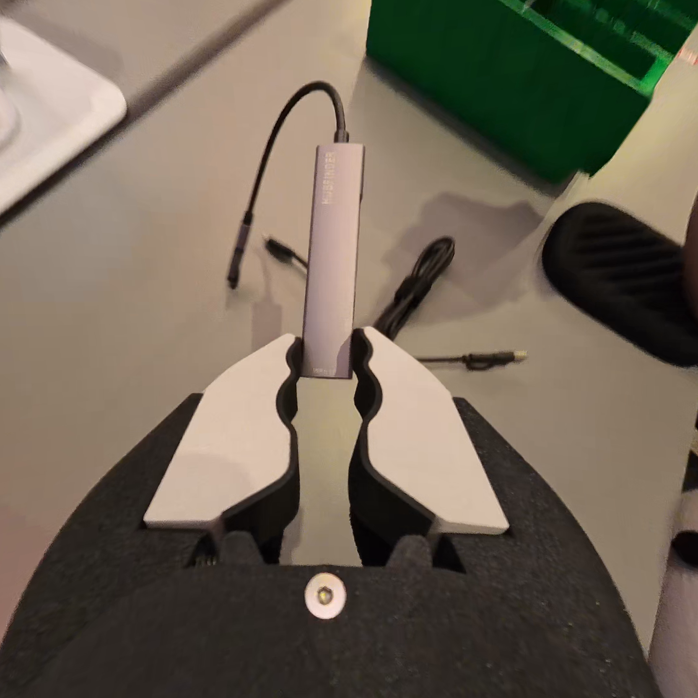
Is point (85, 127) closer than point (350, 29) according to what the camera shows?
Yes

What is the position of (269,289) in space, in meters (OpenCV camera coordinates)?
(-0.068, -0.049, 0.282)

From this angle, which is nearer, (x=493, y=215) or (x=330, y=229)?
(x=330, y=229)

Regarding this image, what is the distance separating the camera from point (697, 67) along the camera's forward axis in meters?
0.523

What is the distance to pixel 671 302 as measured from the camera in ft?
1.109

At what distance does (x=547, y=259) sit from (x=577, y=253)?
0.082 feet

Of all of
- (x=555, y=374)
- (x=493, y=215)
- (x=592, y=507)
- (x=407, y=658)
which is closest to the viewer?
(x=407, y=658)

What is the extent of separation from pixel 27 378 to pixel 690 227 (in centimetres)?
54.6

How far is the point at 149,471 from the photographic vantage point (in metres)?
0.068

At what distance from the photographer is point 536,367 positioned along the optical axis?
0.310m

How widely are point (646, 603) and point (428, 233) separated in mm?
342

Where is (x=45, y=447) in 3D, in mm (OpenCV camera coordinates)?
(-203, 66, 213)

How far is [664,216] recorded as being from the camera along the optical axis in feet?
1.331

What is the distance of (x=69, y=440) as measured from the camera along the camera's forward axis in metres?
0.217

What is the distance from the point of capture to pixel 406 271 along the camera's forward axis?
31.5 centimetres

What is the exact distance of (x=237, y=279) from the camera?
27.5 cm

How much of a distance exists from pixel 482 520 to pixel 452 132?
16.84 inches

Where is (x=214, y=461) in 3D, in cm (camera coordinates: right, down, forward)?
(-3.0, 2.5, 7.2)

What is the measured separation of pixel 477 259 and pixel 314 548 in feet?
0.943

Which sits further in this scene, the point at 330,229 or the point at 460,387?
the point at 460,387

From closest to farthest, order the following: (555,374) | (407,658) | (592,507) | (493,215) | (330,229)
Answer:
(407,658) → (330,229) → (592,507) → (555,374) → (493,215)

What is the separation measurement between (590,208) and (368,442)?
0.403 m

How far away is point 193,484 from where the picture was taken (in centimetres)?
6.6
